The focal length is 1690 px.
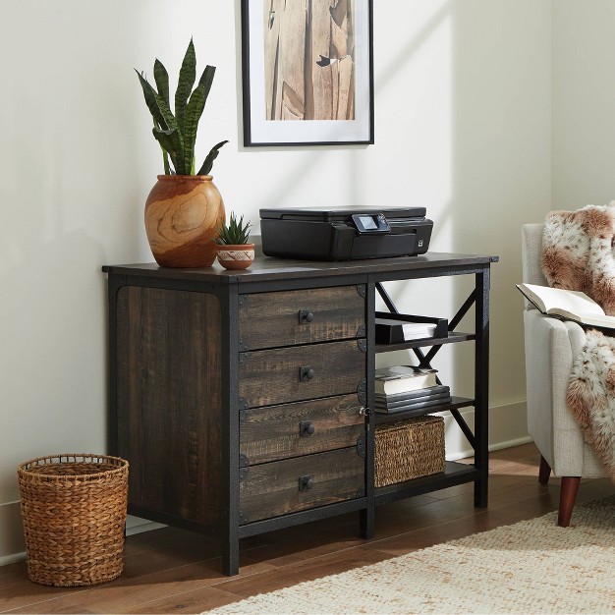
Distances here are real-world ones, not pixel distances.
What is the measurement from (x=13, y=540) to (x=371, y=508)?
3.34 feet

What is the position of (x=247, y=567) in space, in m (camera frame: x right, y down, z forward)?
(-0.16, 0.69, 4.47)

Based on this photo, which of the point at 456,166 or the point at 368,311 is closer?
the point at 368,311

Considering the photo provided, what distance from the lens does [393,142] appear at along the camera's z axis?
19.6ft

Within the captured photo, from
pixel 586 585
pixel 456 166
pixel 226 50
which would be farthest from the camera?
pixel 456 166

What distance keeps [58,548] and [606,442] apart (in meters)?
1.59

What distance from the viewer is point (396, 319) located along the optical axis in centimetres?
534

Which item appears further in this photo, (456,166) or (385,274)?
(456,166)

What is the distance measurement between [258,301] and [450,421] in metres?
2.13

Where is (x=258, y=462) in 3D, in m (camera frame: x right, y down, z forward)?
(-0.13, 0.40, 4.37)

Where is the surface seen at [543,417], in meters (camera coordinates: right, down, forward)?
(0.72, 0.33, 5.17)

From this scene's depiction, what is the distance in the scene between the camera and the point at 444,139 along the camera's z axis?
6.23 metres

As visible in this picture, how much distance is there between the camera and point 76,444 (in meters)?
4.75

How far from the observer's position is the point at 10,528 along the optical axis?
4557 mm

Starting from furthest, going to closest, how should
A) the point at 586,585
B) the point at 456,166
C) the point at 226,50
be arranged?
the point at 456,166 → the point at 226,50 → the point at 586,585

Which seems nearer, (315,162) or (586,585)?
(586,585)

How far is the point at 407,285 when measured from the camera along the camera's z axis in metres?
6.06

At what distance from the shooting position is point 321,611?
3926 mm

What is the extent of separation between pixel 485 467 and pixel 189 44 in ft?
5.40

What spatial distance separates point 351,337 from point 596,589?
1014mm

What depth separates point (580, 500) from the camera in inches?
213

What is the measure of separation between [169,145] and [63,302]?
520mm

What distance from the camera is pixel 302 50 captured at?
5.43 meters
